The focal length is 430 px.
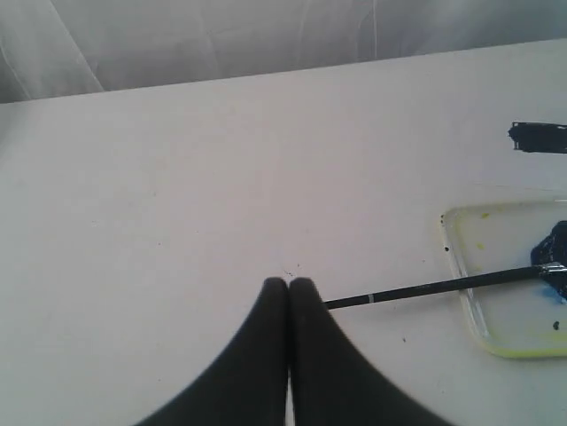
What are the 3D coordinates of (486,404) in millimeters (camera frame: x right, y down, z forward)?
(186, 192, 401)

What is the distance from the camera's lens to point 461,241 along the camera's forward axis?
0.52 m

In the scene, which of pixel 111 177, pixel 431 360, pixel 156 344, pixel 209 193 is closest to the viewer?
pixel 431 360

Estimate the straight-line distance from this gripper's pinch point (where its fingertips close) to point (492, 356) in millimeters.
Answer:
391

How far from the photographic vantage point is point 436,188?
0.59 meters

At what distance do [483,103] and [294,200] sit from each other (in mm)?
351

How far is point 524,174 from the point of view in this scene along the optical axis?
1.922 feet

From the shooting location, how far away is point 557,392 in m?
0.40

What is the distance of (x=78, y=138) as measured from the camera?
776 millimetres

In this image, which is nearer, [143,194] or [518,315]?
[518,315]

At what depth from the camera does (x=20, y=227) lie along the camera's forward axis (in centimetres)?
63.8

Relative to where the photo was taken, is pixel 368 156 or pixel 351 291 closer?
pixel 351 291

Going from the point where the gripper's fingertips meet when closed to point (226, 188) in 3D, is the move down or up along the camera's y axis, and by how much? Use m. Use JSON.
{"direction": "up", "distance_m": 0.039}

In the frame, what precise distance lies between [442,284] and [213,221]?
0.30m

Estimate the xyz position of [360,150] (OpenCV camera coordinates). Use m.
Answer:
(0.117, -0.064, 0.659)

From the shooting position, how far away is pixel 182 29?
84.0 centimetres

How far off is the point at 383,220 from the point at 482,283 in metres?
0.14

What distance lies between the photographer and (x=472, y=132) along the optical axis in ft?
2.15

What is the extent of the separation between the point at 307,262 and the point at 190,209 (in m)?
0.20

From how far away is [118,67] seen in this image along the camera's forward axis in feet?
2.95

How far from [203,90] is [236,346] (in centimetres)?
79.4

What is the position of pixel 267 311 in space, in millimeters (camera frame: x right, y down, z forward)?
(-3, 26, 95)

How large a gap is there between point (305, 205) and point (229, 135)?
0.21 m

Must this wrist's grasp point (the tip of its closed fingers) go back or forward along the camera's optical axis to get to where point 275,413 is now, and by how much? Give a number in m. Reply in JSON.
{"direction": "back", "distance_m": 0.058}

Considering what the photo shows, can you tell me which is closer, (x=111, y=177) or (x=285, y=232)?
(x=285, y=232)

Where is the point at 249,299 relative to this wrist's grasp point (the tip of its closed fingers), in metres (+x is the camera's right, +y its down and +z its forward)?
(-0.040, 0.092, 0.389)

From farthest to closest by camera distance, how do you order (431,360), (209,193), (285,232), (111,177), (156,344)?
1. (111,177)
2. (209,193)
3. (285,232)
4. (156,344)
5. (431,360)
